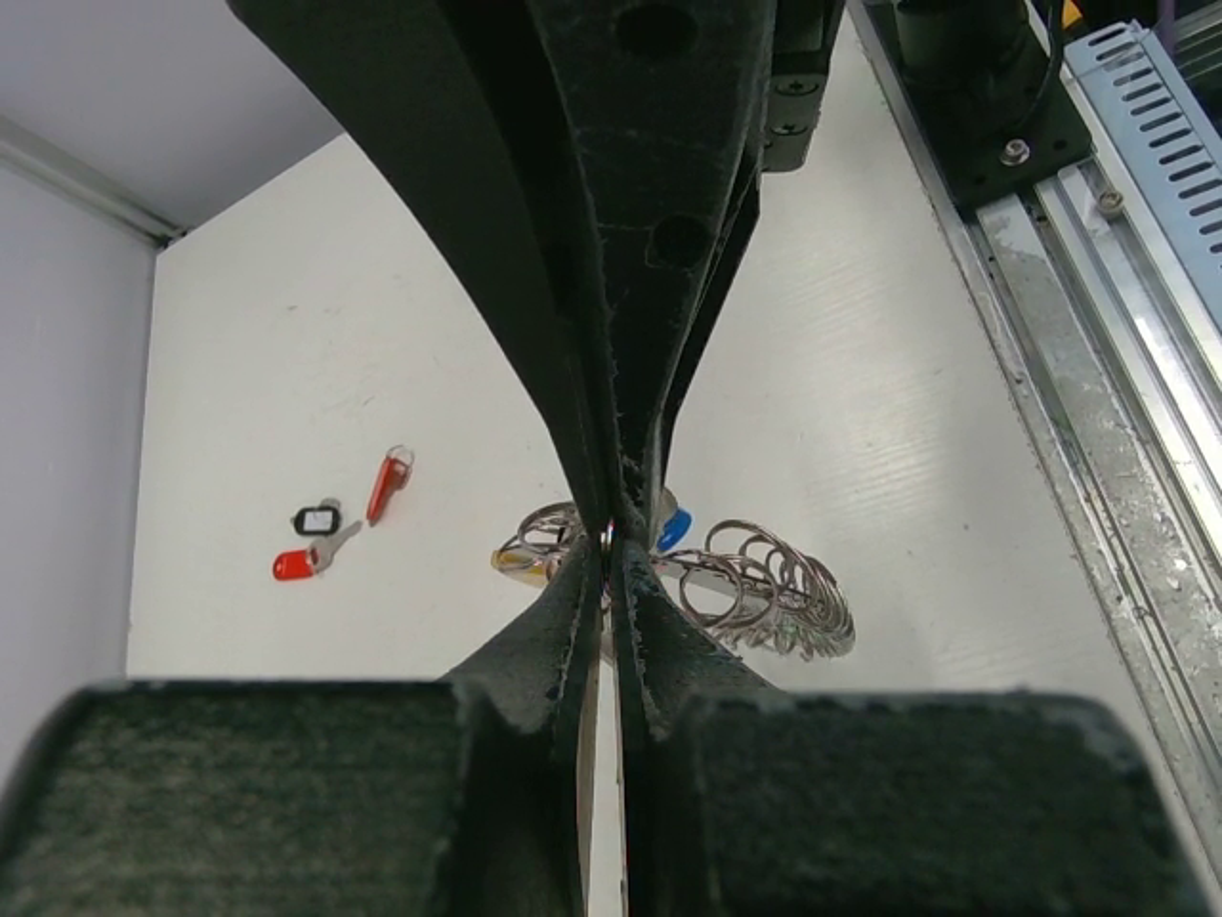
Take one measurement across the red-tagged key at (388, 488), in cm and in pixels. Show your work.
True size: about 6.0 cm
Edges: (374, 525), (404, 449)
Size in pixels = sqrt((404 - 374)^2 + (525 - 449)^2) = 82 px
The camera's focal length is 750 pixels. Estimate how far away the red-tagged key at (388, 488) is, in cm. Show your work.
Depth = focal length * true size / size in pixels = 750 * 6.0 / 82 = 54.9 cm
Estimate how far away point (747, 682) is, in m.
0.081
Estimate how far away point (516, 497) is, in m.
0.494
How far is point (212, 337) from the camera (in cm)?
70.7
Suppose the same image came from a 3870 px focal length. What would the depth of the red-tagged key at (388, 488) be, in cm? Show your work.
Depth = focal length * true size / size in pixels = 3870 * 6.0 / 82 = 283.2 cm
